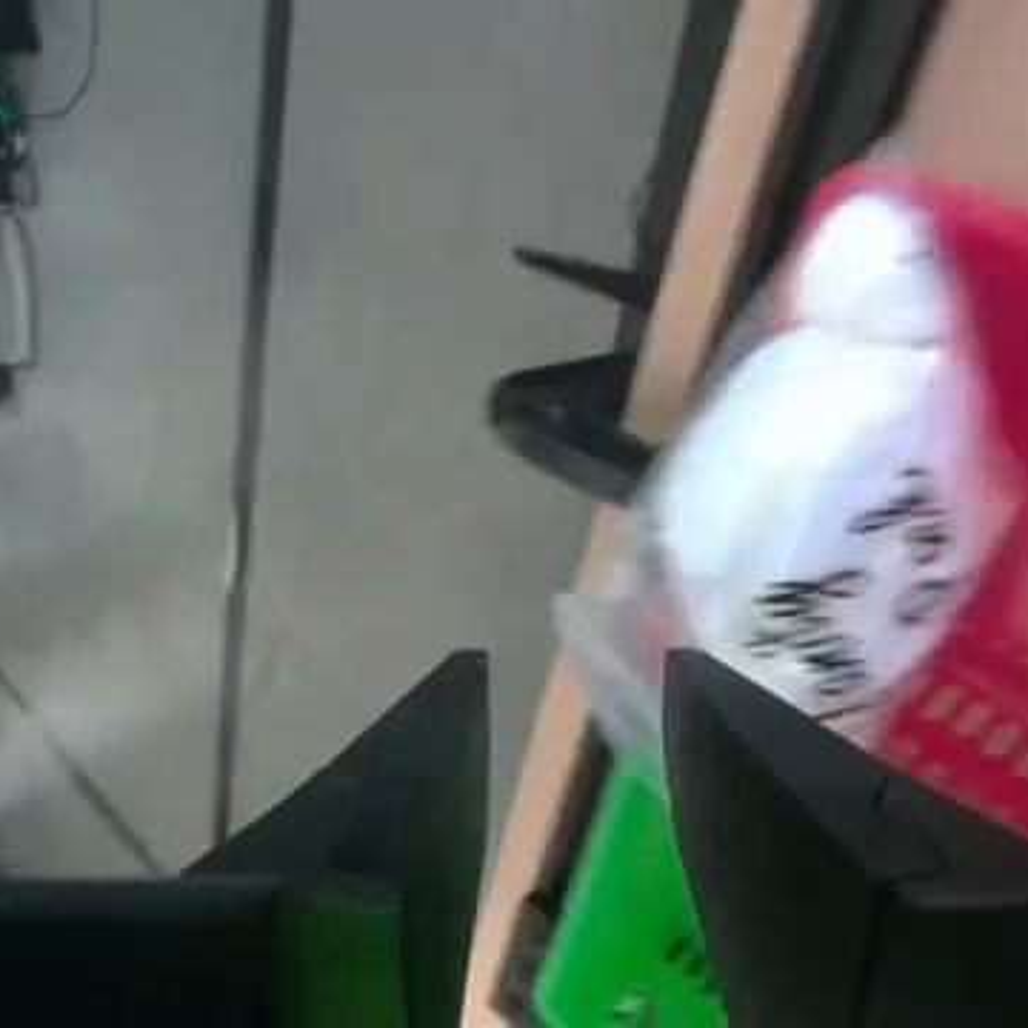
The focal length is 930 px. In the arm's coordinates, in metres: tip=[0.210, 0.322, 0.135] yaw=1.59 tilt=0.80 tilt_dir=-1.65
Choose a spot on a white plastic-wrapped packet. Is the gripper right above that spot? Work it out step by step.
White plastic-wrapped packet: at (826, 498)
Spot straight below the gripper: (778, 595)
Offset right in the picture ≈ 0.002 m
Offset up in the picture ≈ 0.014 m
Picture right, in the arm's axes = (cos(yaw), sin(yaw)) = (cos(1.59), sin(1.59)) = (-0.019, 1.000)
Picture up, in the arm's axes = (-sin(yaw), cos(yaw)) = (-1.000, -0.019)
Move = offset right * picture right + offset up * picture up = 0.002 * (-0.019, 1.000) + 0.014 * (-1.000, -0.019) = (-0.014, 0.002) m
Goal = tip + move = (0.210, 0.322) + (-0.014, 0.002) = (0.196, 0.324) m
Distance to move = sqrt((-0.014)^2 + 0.002^2) = 0.014 m
Lined up (within 0.02 m)? 0.014 < 0.02, so yes
